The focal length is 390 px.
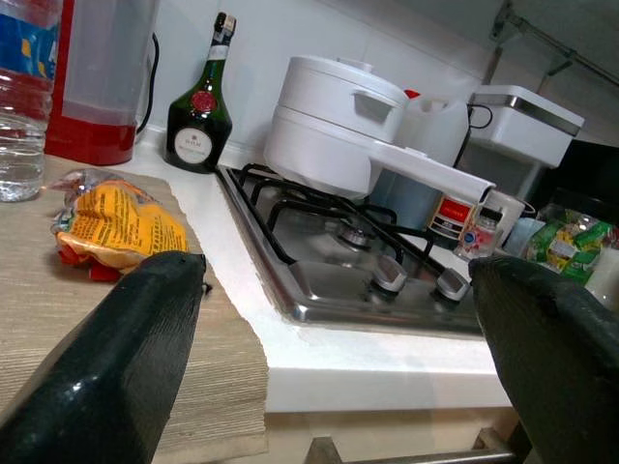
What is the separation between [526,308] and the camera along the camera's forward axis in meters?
0.076

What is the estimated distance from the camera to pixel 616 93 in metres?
1.047

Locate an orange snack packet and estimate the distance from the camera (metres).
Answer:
(116, 226), 0.239 metres

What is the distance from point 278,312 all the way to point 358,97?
1.166 feet

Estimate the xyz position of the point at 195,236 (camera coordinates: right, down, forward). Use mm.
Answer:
(-113, 10, 390)

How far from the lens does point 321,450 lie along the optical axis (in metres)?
0.271

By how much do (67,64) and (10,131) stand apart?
18.8 centimetres

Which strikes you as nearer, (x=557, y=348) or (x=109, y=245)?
(x=557, y=348)

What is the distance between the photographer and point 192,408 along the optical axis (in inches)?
7.81

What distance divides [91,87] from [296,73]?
272 millimetres

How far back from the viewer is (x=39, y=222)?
0.299m

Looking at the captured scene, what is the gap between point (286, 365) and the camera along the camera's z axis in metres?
0.249

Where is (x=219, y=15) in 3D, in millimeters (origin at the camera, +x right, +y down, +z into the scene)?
(-138, -323, 596)

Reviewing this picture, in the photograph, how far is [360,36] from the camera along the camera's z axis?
0.783m

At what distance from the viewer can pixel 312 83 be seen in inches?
21.75

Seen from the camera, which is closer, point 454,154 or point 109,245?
point 109,245

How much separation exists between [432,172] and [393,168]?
0.243 ft

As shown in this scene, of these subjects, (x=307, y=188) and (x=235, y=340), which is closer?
(x=235, y=340)
